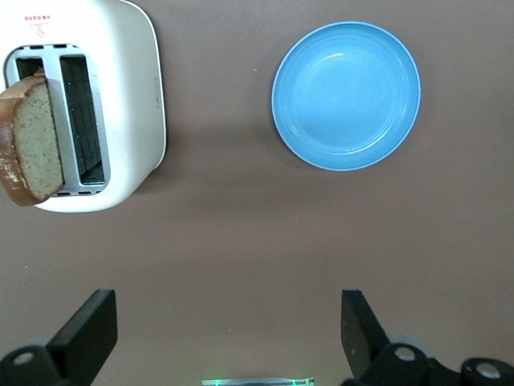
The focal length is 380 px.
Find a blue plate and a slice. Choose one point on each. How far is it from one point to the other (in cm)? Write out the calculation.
Blue plate: pixel (346, 86), depth ~ 52.1 cm
Slice: pixel (21, 128), depth ~ 31.6 cm
Offset in the image plane ~ 32.6 cm
Depth offset = 52.1 - 31.6 = 20.5 cm
Total distance = sqrt(offset in the image plane**2 + depth offset**2) = sqrt(32.6**2 + 20.5**2) = 38.5 cm
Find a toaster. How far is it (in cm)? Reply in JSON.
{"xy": [91, 40], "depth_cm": 35.3}
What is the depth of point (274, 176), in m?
0.558
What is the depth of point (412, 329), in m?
0.631
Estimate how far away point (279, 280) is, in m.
0.604
